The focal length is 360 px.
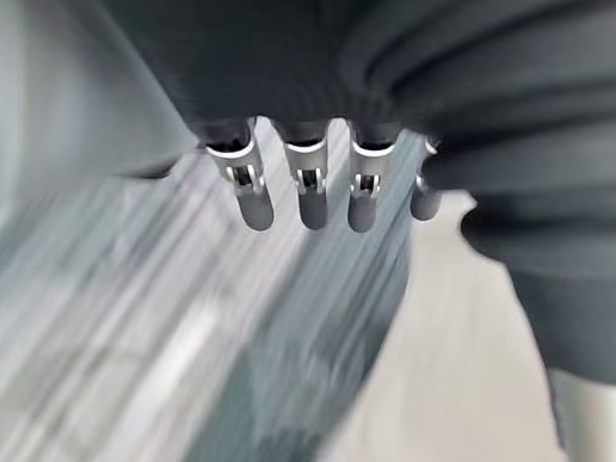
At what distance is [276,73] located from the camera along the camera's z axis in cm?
7.9

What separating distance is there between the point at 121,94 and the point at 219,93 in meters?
0.175

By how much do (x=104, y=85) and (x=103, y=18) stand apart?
33mm

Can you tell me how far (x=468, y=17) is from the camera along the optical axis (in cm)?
5.3

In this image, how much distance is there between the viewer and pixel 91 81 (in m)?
0.211

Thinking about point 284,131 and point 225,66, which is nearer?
point 225,66

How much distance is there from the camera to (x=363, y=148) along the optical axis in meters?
0.137

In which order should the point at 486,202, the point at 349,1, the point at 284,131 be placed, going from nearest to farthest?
the point at 349,1 → the point at 486,202 → the point at 284,131

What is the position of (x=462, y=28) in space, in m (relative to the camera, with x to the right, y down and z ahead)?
(0.023, -0.030, 0.055)

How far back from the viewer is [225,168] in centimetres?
13.8

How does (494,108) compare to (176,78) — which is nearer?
(494,108)

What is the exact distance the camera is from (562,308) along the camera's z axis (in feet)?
0.268

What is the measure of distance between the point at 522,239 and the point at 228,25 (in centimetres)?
7.3

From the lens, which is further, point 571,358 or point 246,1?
point 571,358

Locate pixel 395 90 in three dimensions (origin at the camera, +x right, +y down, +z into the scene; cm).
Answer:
(1.7, -2.8, 7.2)

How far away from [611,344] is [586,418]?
0.028m

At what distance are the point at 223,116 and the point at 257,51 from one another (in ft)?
0.077

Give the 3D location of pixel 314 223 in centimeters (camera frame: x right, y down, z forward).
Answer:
(0.4, -0.3, 18.9)

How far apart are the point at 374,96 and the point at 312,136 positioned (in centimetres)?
5.7

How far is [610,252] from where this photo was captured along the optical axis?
6.6cm

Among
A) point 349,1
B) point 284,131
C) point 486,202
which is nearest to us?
point 349,1

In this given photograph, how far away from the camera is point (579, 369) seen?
0.087 meters

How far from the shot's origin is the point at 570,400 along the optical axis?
0.092 m
